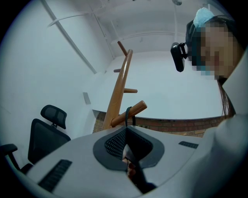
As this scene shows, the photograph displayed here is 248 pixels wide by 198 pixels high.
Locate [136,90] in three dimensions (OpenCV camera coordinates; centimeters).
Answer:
(5.2, -3.5, 24.6)

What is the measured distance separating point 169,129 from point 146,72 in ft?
3.072

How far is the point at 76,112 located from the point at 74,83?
44.2 cm

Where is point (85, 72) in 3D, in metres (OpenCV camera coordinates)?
(-0.676, -0.455, 0.867)

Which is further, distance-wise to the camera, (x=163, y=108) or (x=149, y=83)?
(x=149, y=83)

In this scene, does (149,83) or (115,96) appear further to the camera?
(149,83)

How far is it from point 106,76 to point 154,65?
100.0 cm

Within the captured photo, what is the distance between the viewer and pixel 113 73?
1178 millimetres

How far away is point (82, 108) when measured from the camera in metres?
0.842

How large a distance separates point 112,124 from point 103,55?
62.70 inches

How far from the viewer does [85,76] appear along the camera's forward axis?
0.886 meters

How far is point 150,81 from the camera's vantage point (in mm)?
823

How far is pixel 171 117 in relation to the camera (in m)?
0.531

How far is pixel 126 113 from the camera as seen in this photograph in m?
0.116

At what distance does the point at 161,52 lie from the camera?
1104mm

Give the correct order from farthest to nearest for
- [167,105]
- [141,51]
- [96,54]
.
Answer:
[141,51] → [96,54] → [167,105]

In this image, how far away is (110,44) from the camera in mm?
1271

